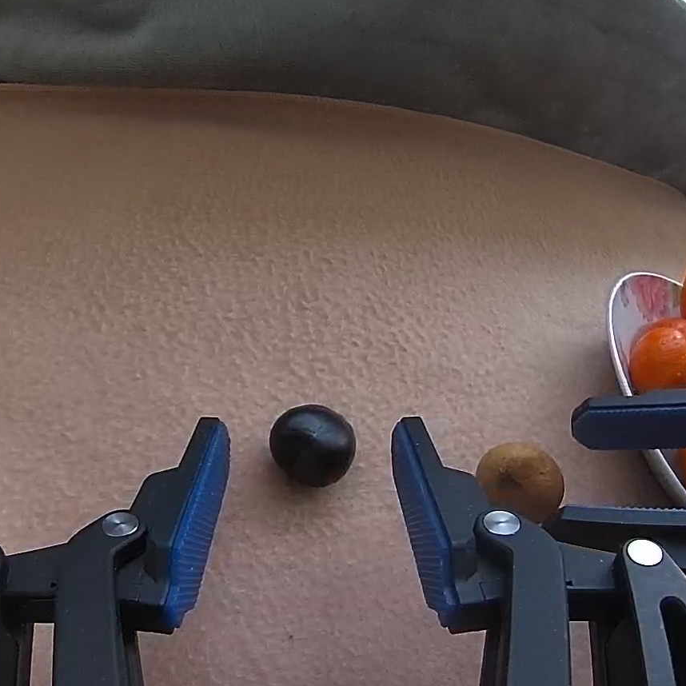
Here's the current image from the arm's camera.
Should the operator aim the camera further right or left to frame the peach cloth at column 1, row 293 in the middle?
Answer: left
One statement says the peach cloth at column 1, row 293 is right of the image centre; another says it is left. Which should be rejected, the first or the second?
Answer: the first
